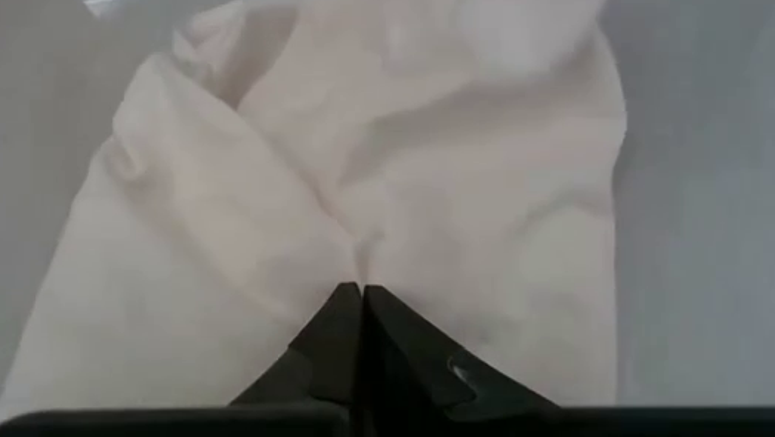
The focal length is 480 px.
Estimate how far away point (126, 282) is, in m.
0.119
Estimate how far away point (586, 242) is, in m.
0.099
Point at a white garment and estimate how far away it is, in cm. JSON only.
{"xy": [329, 156], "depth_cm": 12.2}
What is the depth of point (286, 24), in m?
0.140
